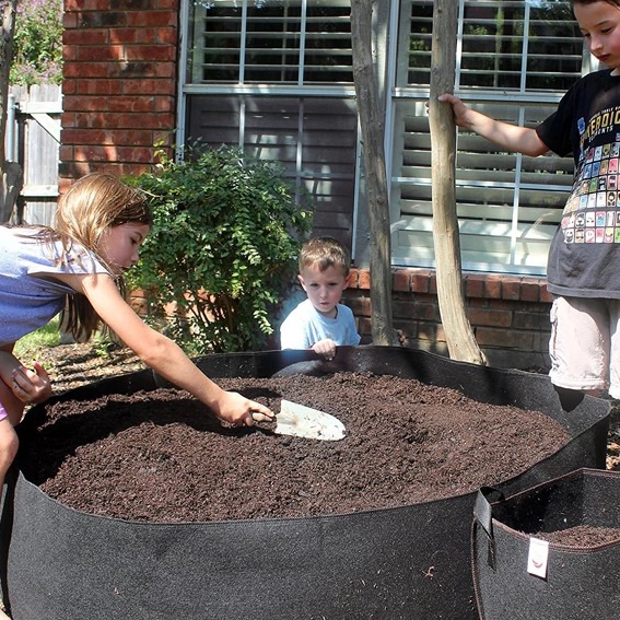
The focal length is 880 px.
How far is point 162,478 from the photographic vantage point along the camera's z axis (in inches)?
94.9

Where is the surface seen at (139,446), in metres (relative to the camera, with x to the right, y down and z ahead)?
(-0.51, 0.41, 2.62)

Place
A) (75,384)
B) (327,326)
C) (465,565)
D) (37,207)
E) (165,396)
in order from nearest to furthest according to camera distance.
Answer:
(465,565) < (165,396) < (327,326) < (75,384) < (37,207)

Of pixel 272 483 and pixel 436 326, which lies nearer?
pixel 272 483

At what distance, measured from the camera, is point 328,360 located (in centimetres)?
371

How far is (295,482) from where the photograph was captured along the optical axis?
242 cm

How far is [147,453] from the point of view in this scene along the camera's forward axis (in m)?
2.57

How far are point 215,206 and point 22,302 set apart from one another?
7.36 feet

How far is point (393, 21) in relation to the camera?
17.5 ft

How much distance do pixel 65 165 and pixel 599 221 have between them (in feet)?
13.7

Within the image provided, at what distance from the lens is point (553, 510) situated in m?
2.19

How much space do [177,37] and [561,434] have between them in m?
3.89

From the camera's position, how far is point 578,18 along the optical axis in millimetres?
2820

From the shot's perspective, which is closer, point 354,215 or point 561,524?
point 561,524

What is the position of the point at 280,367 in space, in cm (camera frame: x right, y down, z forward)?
(-12, 25, 372)

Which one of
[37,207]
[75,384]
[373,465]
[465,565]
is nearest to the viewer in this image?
[465,565]

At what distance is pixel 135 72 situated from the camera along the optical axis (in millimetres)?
5771

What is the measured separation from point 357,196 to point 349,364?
201 centimetres

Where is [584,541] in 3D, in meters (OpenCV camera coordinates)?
(0.66, 0.56, 2.10)

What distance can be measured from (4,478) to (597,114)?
2194 millimetres

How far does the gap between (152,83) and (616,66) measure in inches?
139

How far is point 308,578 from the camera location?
200cm
